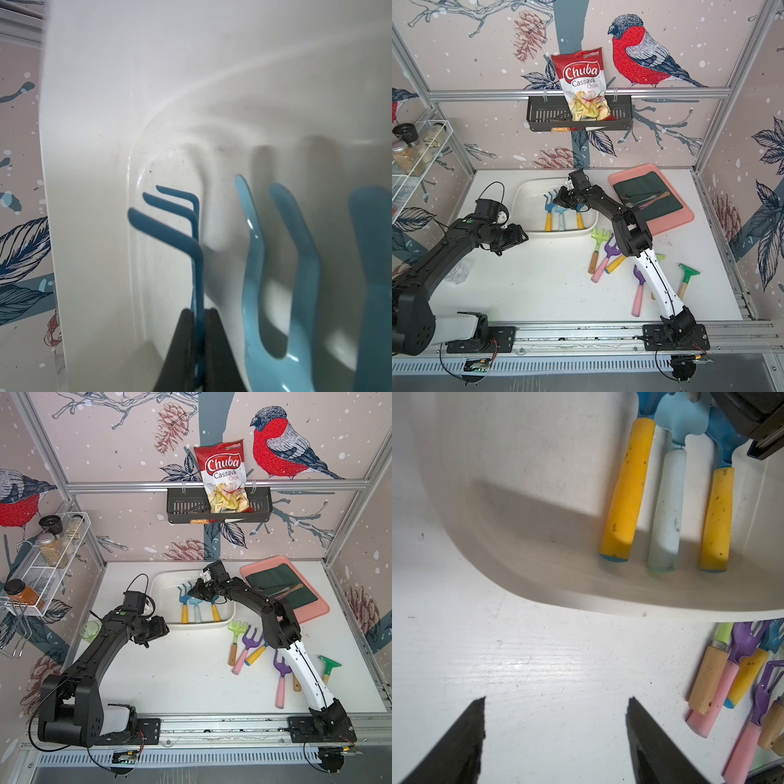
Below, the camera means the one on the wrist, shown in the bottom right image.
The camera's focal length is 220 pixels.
What is the vertical displacement of the yellow handle @ (625, 494) from the gripper axis in the end effector's frame? [inches] Positive means down. -2.7
how much do we shift the wrist sideways to center the fingers on the yellow handle @ (625, 494)
[inches] Use signs: + is left. -2.2
Quick check: fingertips to the yellow handle @ (625, 494), along the approach axis, how far? [inches] 4.9
